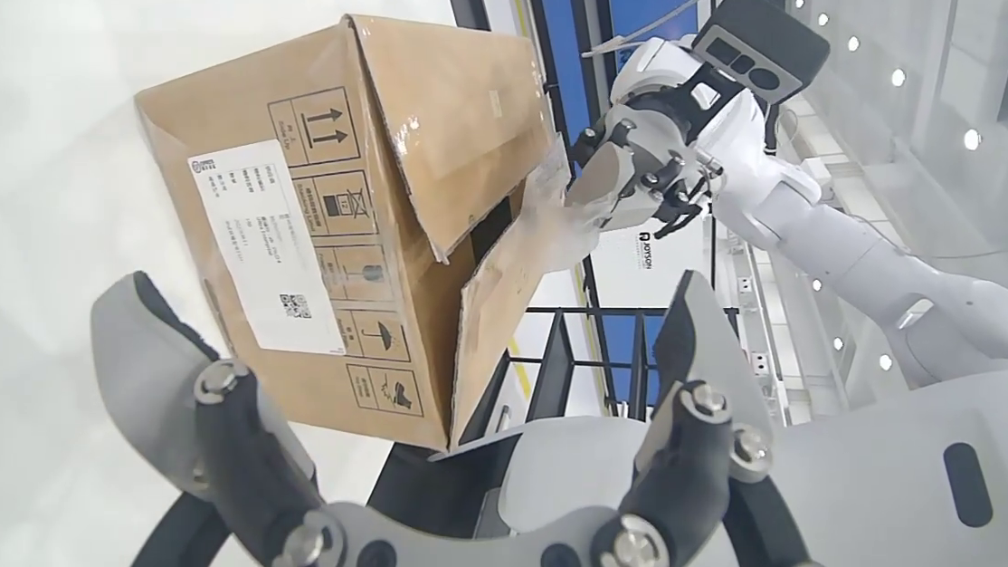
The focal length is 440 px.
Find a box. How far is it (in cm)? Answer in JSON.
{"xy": [332, 168], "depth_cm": 21.2}
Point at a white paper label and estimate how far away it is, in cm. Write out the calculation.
Location: (243, 185)
Opposite edges: (232, 148), (299, 351)
Size in the image = √((299 − 232)² + (351 − 148)²) = 214 px
Actual size ≈ 12.7 cm
Distance from the camera = focal length × actual size ÷ size in the image = 440 × 12.7 ÷ 214 = 26.1 cm
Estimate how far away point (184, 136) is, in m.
0.242
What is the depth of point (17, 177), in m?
0.198
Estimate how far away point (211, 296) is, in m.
0.288
